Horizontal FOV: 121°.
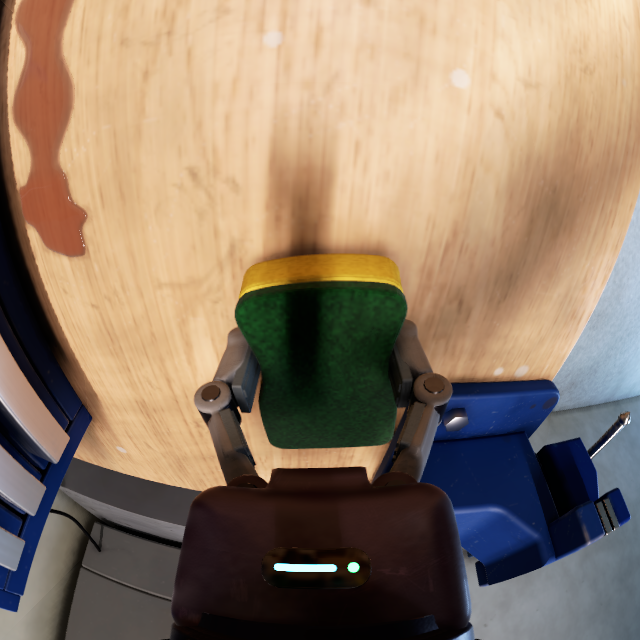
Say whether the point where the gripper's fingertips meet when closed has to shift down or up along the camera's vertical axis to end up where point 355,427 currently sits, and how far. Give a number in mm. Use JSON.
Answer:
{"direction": "down", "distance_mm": 40}

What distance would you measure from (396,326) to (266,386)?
2.18 inches

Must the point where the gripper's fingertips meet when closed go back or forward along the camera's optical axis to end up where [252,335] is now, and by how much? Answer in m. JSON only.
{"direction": "back", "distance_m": 0.018}

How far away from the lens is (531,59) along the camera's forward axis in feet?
0.233

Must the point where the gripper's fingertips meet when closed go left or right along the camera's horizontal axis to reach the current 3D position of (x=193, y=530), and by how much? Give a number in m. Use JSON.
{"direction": "left", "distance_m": 0.026}

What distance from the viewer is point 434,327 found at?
0.503 feet

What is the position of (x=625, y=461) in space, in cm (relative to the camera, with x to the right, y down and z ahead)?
(228.2, 105.7, 124.9)

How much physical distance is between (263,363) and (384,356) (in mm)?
44

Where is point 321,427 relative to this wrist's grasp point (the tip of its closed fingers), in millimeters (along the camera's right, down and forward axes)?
(0, 40, 18)

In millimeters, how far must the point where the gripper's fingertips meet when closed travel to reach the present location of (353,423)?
43

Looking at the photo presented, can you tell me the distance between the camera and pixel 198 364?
170mm

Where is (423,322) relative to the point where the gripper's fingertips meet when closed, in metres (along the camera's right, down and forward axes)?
(0.053, -0.010, 0.032)

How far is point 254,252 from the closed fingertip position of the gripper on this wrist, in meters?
0.051

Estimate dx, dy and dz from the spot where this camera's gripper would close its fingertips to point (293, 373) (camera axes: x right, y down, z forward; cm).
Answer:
(-1.1, 0.9, -0.5)

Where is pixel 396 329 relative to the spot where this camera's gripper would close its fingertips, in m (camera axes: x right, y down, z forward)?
(0.025, -0.008, -0.020)

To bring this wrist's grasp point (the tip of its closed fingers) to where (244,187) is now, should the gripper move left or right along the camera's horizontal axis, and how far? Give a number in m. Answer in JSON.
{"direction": "left", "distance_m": 0.031}

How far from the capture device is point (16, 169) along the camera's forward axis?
0.301 feet

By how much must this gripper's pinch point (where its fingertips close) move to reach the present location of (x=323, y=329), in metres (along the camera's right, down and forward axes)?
(0.000, -0.008, -0.016)

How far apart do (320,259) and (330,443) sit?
0.305 feet

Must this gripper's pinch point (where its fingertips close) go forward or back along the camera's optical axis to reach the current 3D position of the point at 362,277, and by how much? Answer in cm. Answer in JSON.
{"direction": "back", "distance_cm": 1.8}
